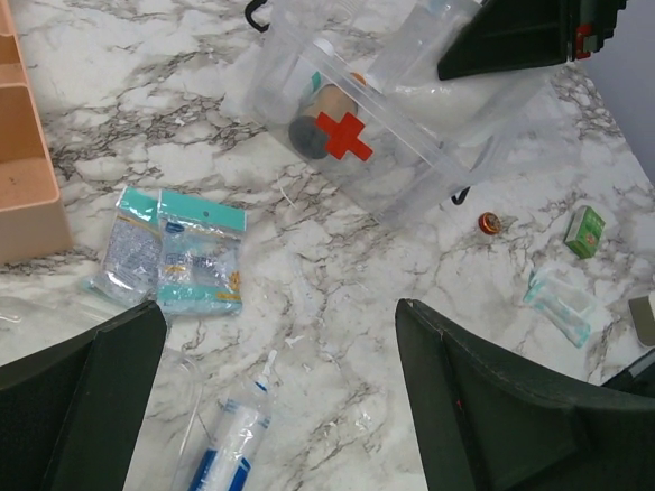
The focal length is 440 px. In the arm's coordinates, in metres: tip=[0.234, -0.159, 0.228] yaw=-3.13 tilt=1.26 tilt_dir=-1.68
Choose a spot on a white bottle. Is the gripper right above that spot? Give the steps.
White bottle: pixel (224, 466)
Spot straight below the gripper: (194, 374)
Error right in the picture ≈ 0.022 m
Error up in the picture ≈ -0.064 m
Picture right, in the arm's axes = (cos(yaw), sin(yaw)) = (cos(-3.13), sin(-3.13)) = (-1.000, -0.012)
Picture up, in the arm's axes = (-sin(yaw), cos(yaw)) = (0.012, -1.000)
Move = error right × picture right + error up × picture up = 0.022 × (-1.000, -0.012) + (-0.064) × (0.012, -1.000) = (-0.023, 0.064) m
New position = tip + move = (0.234, -0.159) + (-0.023, 0.064) = (0.211, -0.095) m
Length of the move = √((-0.023)² + 0.064²) = 0.068 m
Lined up (within 0.02 m)? 0.068 ≥ 0.02, so no
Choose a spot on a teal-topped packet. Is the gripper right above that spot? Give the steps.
Teal-topped packet: pixel (202, 232)
Spot straight below the gripper: (194, 374)
Error right in the picture ≈ -0.005 m
Error up in the picture ≈ 0.109 m
Picture right, in the arm's axes = (cos(yaw), sin(yaw)) = (cos(-3.13), sin(-3.13)) = (-1.000, -0.012)
Picture up, in the arm's axes = (-sin(yaw), cos(yaw)) = (0.012, -1.000)
Move = error right × picture right + error up × picture up = -0.005 × (-1.000, -0.012) + 0.109 × (0.012, -1.000) = (0.006, -0.109) m
New position = tip + move = (0.234, -0.159) + (0.006, -0.109) = (0.240, -0.268) m
Length of the move = √(0.006² + (-0.109)²) = 0.109 m
Lined up (within 0.02 m)? 0.109 ≥ 0.02, so no
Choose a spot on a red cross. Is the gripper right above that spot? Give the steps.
Red cross: pixel (344, 131)
Spot straight below the gripper: (194, 374)
Error right in the picture ≈ 0.098 m
Error up in the picture ≈ 0.191 m
Picture right, in the arm's axes = (cos(yaw), sin(yaw)) = (cos(-3.13), sin(-3.13)) = (-1.000, -0.012)
Picture up, in the arm's axes = (-sin(yaw), cos(yaw)) = (0.012, -1.000)
Move = error right × picture right + error up × picture up = 0.098 × (-1.000, -0.012) + 0.191 × (0.012, -1.000) = (-0.096, -0.192) m
New position = tip + move = (0.234, -0.159) + (-0.096, -0.192) = (0.138, -0.351) m
Length of the move = √((-0.096)² + (-0.192)²) = 0.215 m
Lined up (within 0.02 m)? 0.215 ≥ 0.02, so no
